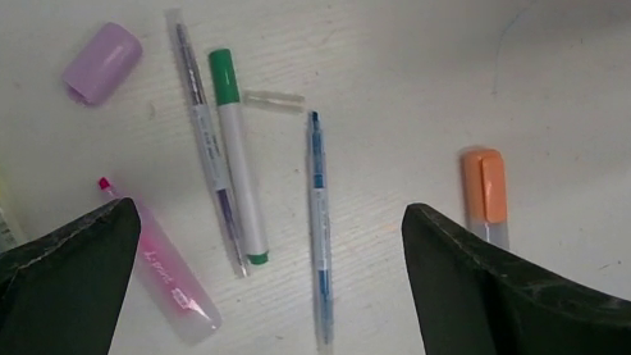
Q1. How far forward until the jaws are level with the pink marker near <169, 278>? (Unit: cm)
A1. Around 3.8 cm

Q2. From the fingertips, how far forward (along the gripper axis) is the blue marker near <319, 212>? (Unit: cm)
A2. Around 7.9 cm

Q3. Distance between end-effector fingertips and the yellow pen near <4, 224>? (Unit: cm)
A3. Around 17.9 cm

Q4. Estimate the distance between the fingertips and the purple cap near <104, 64>. (Unit: cm)
A4. Around 15.2 cm

Q5. left or right for the blue marker near <319, 212>
A5. Right

Q6. left or right for the pink marker near <169, 278>
A6. Left

